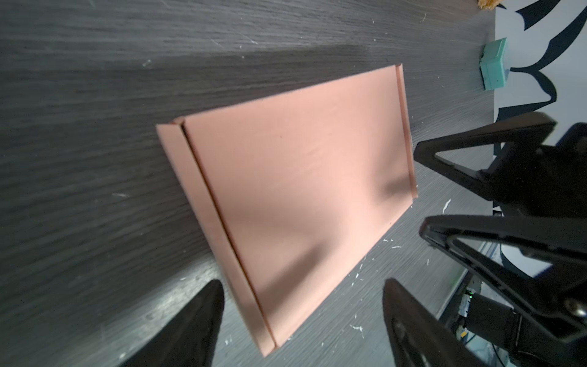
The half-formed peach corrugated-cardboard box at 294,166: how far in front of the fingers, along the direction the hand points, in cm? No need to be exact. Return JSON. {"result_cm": 3}
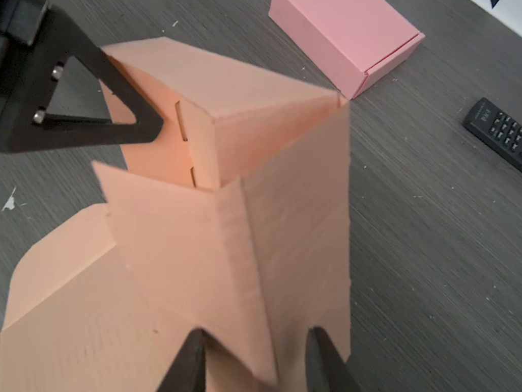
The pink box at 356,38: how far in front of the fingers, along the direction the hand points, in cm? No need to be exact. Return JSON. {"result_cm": 33}
